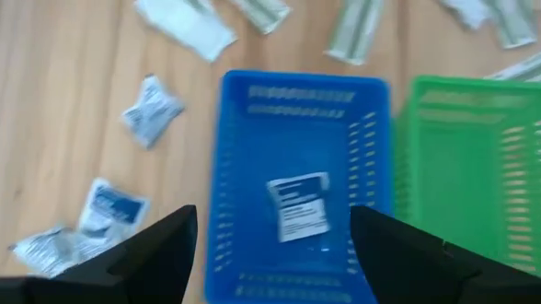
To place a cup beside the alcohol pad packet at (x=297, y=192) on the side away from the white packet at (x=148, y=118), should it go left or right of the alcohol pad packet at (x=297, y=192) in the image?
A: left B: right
B: right
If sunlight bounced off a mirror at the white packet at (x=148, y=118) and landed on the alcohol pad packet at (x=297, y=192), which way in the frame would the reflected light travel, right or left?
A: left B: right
B: right
